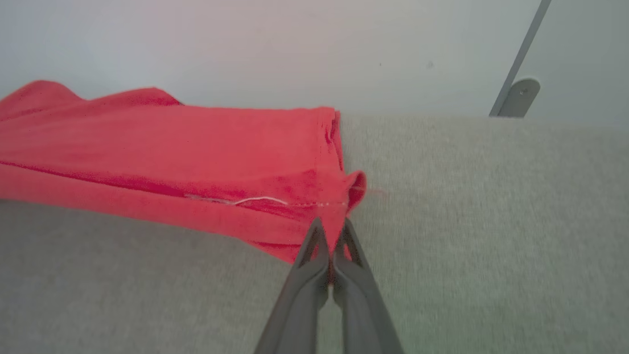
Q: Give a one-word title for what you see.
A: Cloth
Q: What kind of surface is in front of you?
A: A plain, greyish flat surface
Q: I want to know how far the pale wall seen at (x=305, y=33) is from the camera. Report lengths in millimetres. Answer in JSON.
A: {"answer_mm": 337}
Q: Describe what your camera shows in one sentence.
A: My gripper's dark fingers are at the edge of a red cloth, which lies partly folded on a plain greyish surface with a pale background behind it.
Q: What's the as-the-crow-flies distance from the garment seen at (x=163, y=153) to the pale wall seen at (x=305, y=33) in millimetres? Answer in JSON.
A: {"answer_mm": 219}
